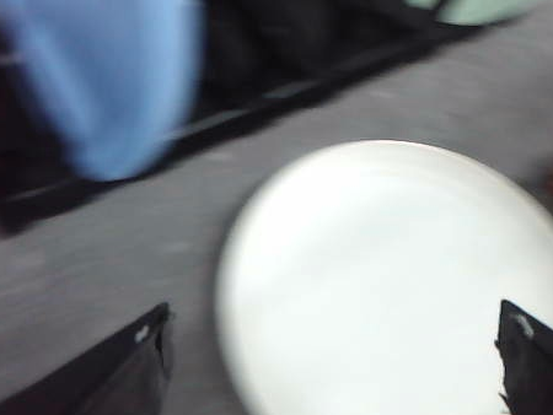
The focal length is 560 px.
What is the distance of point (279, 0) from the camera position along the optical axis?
370 millimetres

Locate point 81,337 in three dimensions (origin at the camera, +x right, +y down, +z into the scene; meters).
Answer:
(-0.100, 0.067, 0.307)

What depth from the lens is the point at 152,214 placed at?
342 mm

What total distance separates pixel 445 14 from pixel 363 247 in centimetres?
18.6

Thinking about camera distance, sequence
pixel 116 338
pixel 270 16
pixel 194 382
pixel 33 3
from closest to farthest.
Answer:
pixel 116 338 → pixel 194 382 → pixel 270 16 → pixel 33 3

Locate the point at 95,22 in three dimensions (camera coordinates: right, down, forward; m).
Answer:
(-0.102, -0.105, 0.327)

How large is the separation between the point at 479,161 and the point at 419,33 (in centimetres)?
10.2

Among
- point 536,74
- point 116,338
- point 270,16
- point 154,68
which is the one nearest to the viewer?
point 116,338

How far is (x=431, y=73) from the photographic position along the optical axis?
16.03 inches

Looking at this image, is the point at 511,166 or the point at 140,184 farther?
the point at 511,166

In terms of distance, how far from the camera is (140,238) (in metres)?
0.334

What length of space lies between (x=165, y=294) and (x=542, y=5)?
38.4cm

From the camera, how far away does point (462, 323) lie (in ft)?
1.041

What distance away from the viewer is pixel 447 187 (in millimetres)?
347

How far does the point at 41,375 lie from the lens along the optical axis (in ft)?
0.976

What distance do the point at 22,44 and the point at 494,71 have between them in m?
0.325

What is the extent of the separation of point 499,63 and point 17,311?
0.364 meters

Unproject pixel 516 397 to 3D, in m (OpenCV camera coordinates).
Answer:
(0.049, 0.039, 0.111)

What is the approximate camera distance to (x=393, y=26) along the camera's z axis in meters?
0.396

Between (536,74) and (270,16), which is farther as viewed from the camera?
(536,74)

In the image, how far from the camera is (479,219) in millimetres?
342

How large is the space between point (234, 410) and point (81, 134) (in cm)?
17.3

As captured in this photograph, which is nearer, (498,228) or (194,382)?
(194,382)
